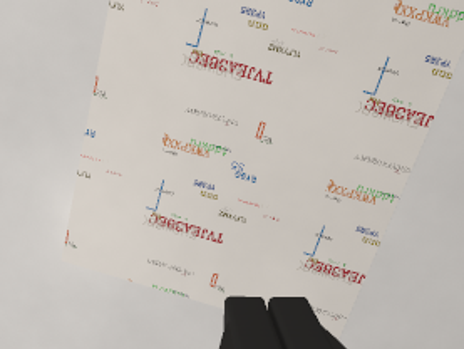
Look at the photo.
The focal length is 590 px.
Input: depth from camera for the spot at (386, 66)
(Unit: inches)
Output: 14.6 inches
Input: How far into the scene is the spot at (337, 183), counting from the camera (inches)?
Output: 15.4 inches
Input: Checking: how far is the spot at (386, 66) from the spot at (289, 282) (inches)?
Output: 6.1 inches
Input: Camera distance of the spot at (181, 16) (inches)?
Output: 14.5 inches
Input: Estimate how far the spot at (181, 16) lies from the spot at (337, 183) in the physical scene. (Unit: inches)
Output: 5.7 inches
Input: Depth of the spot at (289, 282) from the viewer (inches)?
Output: 16.2 inches
